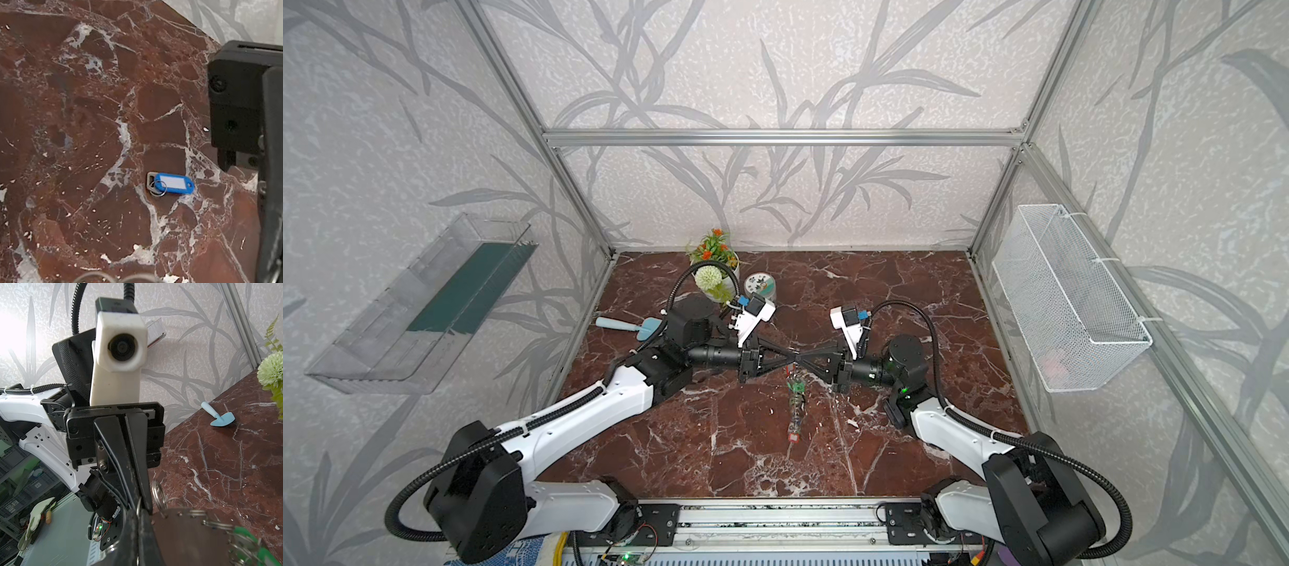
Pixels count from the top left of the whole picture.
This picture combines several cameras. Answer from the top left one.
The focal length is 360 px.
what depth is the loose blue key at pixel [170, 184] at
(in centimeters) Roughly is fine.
42
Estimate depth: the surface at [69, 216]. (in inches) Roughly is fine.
14
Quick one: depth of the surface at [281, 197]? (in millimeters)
103
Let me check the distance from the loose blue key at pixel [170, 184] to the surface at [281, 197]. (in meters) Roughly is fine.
0.32
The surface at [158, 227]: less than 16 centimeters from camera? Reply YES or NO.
NO
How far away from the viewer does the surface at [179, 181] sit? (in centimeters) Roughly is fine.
43
